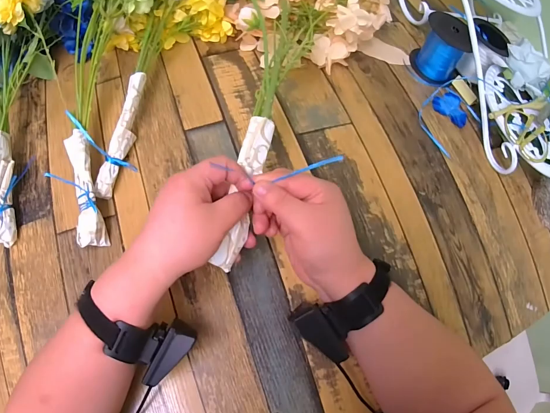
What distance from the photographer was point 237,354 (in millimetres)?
374

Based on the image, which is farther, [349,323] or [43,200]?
[43,200]

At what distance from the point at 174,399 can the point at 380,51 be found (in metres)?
0.59

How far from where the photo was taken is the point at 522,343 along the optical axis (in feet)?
2.22

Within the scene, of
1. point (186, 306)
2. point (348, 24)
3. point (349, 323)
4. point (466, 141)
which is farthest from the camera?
point (466, 141)

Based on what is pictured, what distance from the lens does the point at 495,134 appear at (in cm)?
54.1

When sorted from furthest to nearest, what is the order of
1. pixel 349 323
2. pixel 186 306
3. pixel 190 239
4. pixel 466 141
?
pixel 466 141 → pixel 186 306 → pixel 349 323 → pixel 190 239

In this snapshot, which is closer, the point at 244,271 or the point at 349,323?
the point at 349,323

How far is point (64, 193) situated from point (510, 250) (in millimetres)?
633

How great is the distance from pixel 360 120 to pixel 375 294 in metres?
0.27

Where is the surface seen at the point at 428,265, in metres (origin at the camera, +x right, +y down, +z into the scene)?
(0.198, 0.070, 0.432)

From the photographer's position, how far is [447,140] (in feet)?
1.66

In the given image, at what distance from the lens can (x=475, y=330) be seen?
406mm

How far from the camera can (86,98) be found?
1.421 ft

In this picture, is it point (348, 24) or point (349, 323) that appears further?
point (348, 24)

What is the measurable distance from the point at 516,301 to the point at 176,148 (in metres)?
0.52

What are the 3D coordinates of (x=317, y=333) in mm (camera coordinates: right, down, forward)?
(43, 122, 338)

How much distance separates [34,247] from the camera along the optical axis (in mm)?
389

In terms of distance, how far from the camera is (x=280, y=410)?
355mm

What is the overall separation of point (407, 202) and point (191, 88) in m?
0.34

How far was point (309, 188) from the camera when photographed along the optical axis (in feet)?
1.10

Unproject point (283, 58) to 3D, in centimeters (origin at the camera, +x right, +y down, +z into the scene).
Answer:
(1.4, -18.4, 42.5)

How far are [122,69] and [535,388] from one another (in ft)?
3.67
